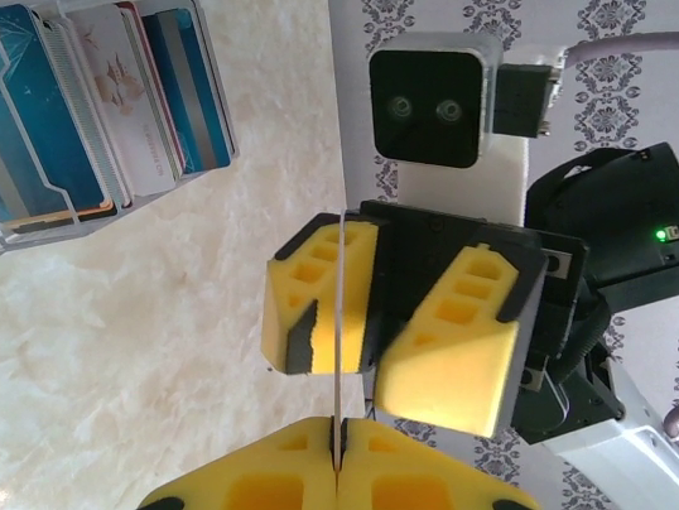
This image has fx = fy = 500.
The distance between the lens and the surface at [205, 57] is 10.6 inches.
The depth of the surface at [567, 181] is 9.7 inches.
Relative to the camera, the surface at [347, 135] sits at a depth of 28.5 inches.
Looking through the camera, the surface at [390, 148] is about 7.6 inches away.
